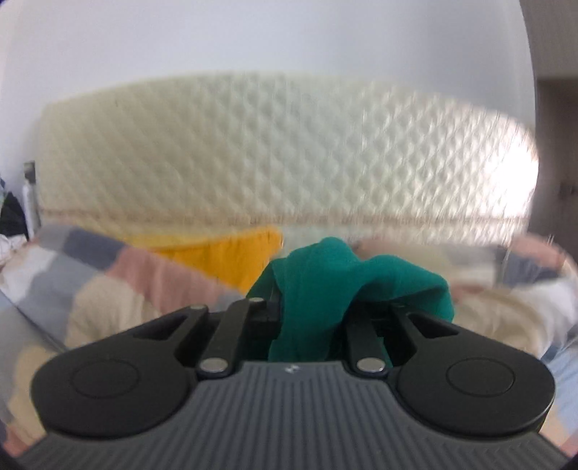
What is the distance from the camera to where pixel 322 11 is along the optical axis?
69.7 cm

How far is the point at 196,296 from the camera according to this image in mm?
330

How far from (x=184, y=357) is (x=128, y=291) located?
0.376 m

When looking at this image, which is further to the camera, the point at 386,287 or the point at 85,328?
the point at 85,328

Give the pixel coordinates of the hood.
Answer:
(326, 274)

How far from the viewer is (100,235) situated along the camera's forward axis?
443 millimetres

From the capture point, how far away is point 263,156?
0.674 m

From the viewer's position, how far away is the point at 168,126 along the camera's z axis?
633mm

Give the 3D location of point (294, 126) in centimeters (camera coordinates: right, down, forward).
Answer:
(0.2, -24.4, 66.4)

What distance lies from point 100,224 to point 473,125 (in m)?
1.200

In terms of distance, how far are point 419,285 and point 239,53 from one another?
33.78 inches

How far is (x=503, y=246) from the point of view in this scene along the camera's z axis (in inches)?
22.38

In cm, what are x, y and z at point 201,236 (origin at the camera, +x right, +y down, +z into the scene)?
(-24.7, 4.4, 69.0)

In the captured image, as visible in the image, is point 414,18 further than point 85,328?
Yes

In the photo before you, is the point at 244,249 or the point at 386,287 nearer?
the point at 386,287

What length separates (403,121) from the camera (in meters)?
0.673

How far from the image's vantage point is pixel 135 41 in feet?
2.113

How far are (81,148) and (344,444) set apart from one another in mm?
925
